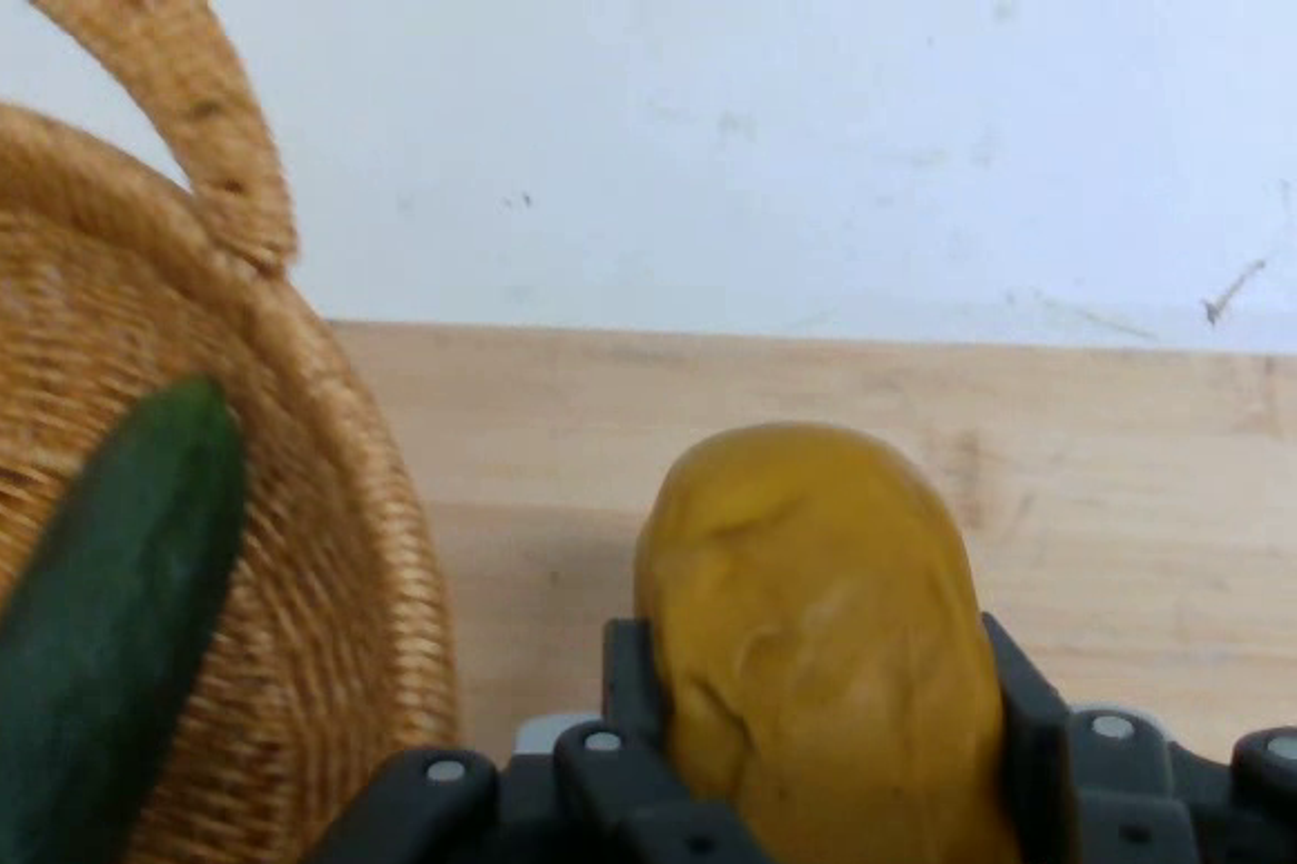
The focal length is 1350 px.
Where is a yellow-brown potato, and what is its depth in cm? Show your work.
Location: (824, 648)
Opposite edges: (669, 701), (984, 638)
Apparent size = √((984 - 669)² + (701 - 638)²) = 321 px
Actual size ≈ 4.0 cm
Depth = focal length × actual size / apparent size = 1350 × 4.0 / 321 = 16.8 cm
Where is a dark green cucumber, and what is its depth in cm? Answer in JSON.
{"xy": [61, 715], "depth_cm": 23.6}
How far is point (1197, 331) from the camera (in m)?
0.315
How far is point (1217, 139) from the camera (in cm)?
32.5
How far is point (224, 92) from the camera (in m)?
0.211
